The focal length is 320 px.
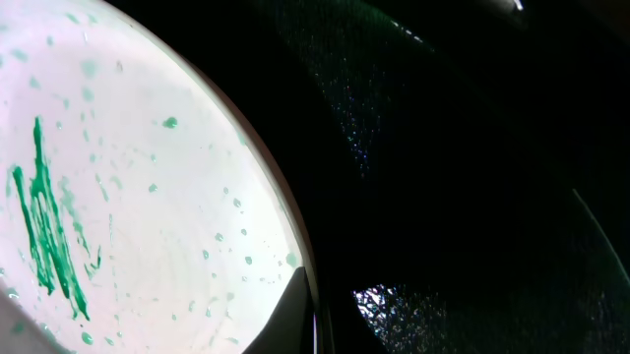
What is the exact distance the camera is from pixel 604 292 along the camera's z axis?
0.250ft

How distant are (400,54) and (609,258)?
0.068 m

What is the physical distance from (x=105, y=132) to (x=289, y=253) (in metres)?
0.074

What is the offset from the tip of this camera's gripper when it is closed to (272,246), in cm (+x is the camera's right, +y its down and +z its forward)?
(-1.2, -1.3, 0.2)

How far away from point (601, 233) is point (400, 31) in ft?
0.215

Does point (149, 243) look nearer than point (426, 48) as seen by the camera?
No

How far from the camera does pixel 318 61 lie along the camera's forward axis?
81 millimetres

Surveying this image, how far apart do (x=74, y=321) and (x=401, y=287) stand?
5.87 inches

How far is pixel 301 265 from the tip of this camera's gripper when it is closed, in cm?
1.0

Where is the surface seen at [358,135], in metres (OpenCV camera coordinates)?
(0.012, -0.010, 0.082)

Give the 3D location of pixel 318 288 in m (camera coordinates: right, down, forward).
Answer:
(0.002, 0.031, 0.087)

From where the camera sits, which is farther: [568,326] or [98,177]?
[98,177]

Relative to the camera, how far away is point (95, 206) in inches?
4.67

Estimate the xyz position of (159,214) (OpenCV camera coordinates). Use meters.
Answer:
(-0.052, 0.013, 0.109)

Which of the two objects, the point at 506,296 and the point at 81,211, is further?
the point at 81,211

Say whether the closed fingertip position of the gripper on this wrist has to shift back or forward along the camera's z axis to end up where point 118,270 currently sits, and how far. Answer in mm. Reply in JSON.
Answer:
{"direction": "forward", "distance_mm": 31}

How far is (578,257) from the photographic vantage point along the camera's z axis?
76 millimetres

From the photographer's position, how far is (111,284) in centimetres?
12.9

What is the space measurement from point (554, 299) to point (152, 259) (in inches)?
4.97

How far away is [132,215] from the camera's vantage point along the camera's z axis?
0.114 meters

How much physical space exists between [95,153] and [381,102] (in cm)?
9.9

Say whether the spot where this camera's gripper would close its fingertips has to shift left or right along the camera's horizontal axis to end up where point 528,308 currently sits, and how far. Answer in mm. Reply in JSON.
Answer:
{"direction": "right", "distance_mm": 57}

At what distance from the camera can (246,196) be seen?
95mm

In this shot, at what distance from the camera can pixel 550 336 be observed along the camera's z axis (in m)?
0.084

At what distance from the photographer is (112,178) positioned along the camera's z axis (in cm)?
11.2
